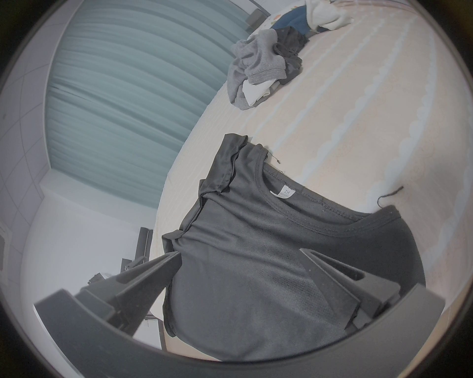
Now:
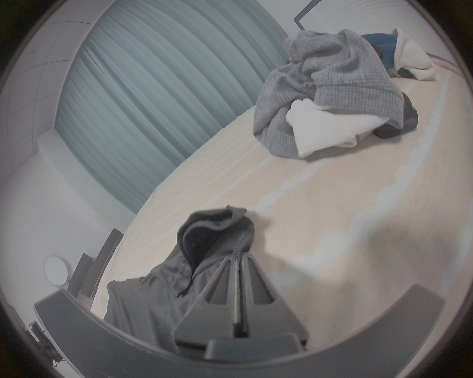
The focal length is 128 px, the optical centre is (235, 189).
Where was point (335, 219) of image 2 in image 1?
[261, 120]
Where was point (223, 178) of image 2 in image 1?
[221, 132]
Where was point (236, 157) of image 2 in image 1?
[225, 119]
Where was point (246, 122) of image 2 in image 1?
[224, 96]
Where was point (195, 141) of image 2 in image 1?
[188, 124]
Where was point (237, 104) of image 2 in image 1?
[214, 81]
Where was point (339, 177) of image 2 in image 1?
[264, 107]
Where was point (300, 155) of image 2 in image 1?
[250, 105]
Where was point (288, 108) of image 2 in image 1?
[242, 85]
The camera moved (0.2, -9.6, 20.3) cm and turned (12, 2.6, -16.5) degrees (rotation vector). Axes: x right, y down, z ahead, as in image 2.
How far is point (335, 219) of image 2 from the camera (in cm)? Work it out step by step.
In image 1: (261, 120)
Lens distortion: too large to triangulate
Depth ≈ 7.9 cm
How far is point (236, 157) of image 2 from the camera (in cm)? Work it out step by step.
In image 1: (225, 119)
Lens distortion: too large to triangulate
Depth ≈ 29.3 cm
